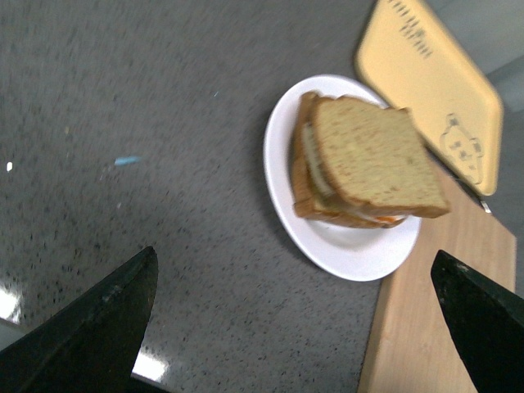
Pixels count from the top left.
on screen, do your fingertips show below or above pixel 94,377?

In the photo, the fingertips are above pixel 94,377.

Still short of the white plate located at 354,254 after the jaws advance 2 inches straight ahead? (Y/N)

Y

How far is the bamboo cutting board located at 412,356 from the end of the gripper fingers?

roughly 29.3 centimetres

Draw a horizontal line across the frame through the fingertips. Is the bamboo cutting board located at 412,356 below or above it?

The bamboo cutting board located at 412,356 appears below the fingertips in the frame.

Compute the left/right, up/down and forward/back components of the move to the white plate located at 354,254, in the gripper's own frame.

Move the gripper 7.4 centimetres to the right, 12.4 centimetres down and 15.5 centimetres forward.

